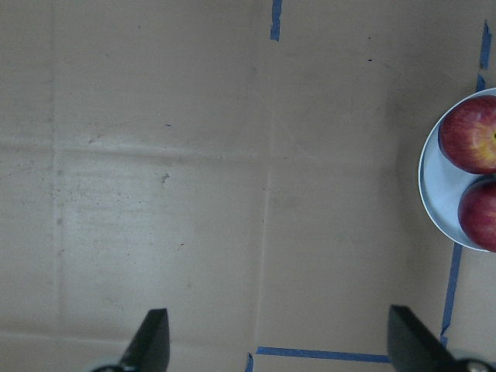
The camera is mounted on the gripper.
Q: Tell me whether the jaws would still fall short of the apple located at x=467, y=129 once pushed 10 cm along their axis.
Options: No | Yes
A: Yes
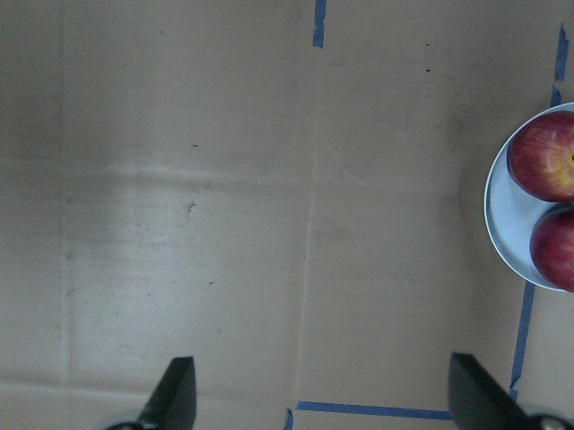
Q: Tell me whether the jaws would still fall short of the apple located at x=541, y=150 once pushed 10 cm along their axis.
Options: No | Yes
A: Yes
